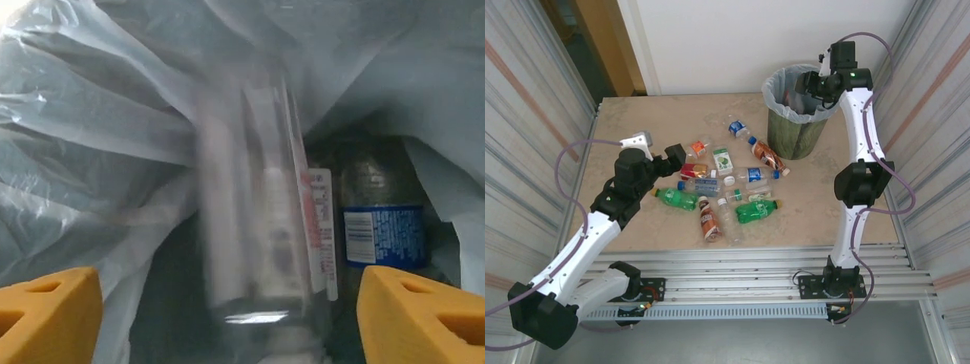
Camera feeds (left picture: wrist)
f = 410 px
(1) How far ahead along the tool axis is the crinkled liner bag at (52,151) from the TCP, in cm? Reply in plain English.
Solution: Measured along the approach axis, the fingertips are short of the crinkled liner bag at (52,151) by 8.5 cm.
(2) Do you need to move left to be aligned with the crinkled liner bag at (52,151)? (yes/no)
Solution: Yes
